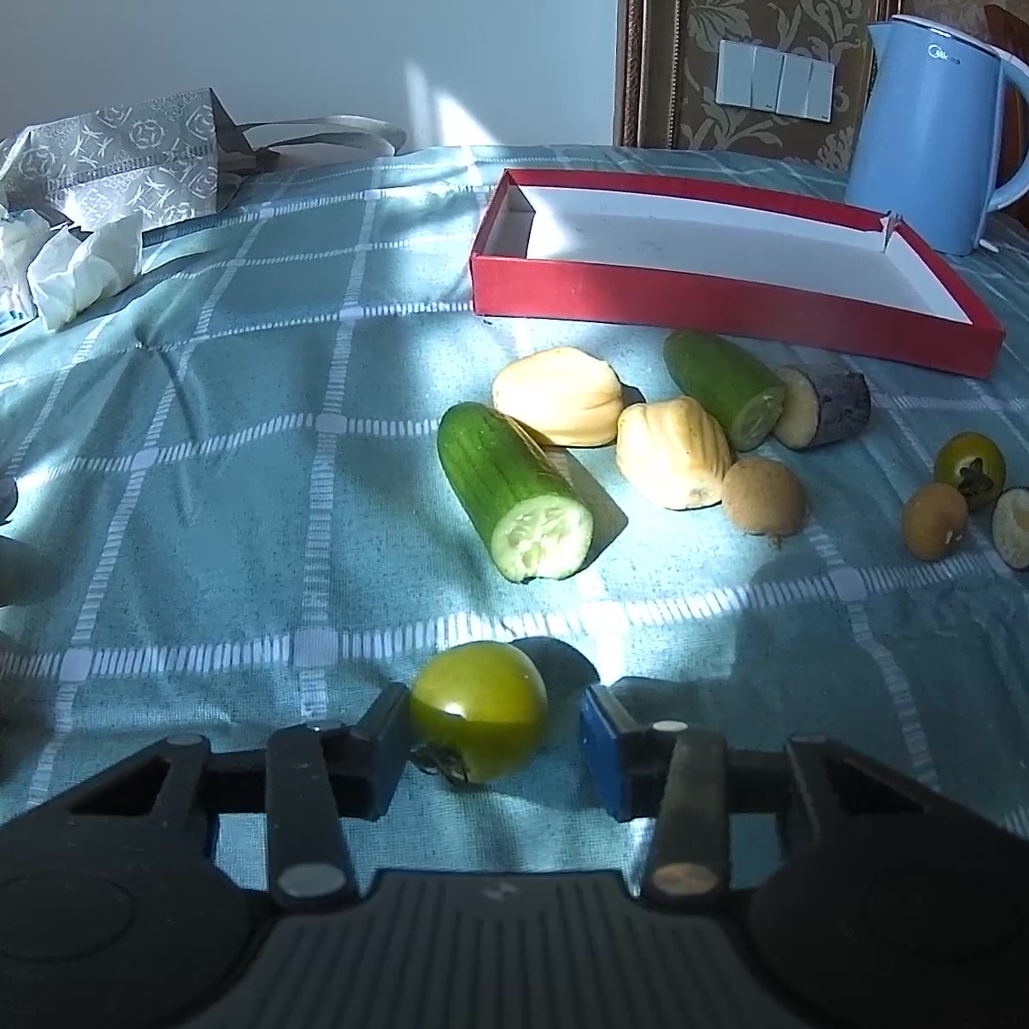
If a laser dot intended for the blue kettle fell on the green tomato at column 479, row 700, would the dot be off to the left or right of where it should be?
Left.
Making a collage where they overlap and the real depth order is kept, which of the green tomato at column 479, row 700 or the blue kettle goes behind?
The blue kettle.
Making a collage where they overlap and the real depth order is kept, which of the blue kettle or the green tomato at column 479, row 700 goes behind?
The blue kettle.
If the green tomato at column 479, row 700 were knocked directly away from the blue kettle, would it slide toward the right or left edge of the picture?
Left.
